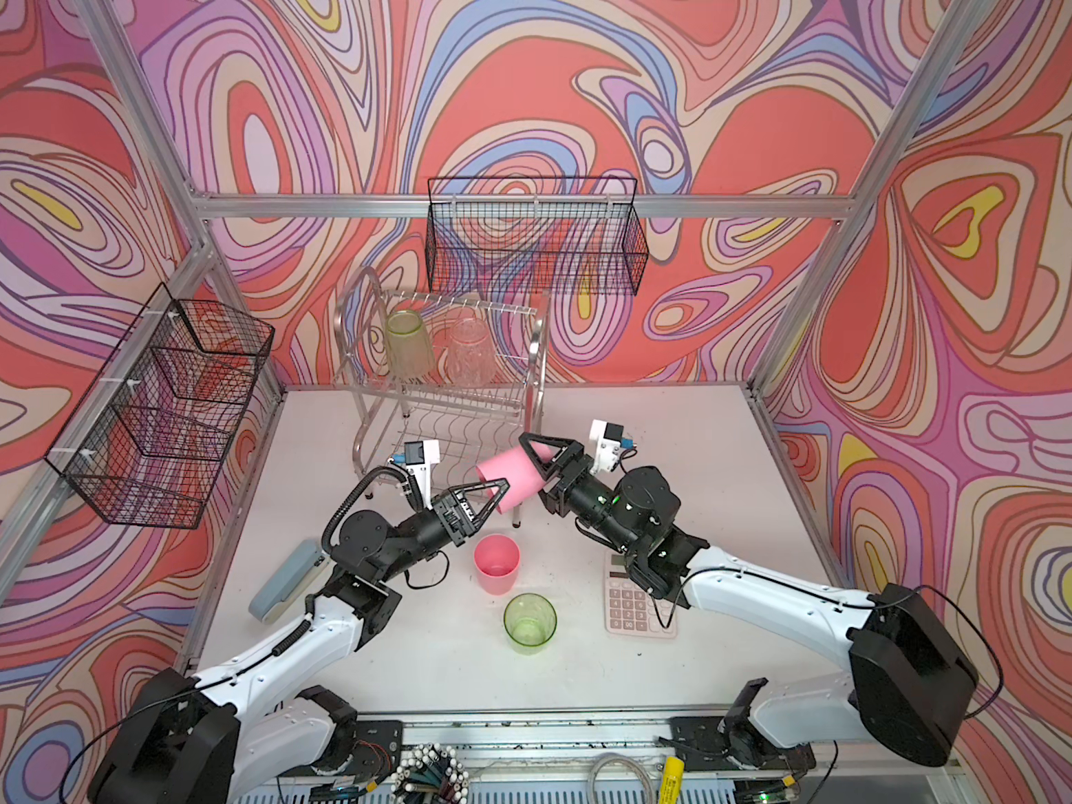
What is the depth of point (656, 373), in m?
1.27
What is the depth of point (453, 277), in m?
1.07
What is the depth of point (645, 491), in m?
0.59
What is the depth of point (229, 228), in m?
0.97
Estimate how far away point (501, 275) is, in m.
1.07
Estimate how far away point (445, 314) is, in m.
1.14
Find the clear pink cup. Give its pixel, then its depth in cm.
(469, 345), 81.2 cm
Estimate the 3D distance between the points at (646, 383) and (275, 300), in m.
0.89
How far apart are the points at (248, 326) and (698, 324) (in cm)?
94.2
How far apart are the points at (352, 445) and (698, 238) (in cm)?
79.4
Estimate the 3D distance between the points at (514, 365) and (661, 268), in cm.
39.6
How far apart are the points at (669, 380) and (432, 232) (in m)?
0.70
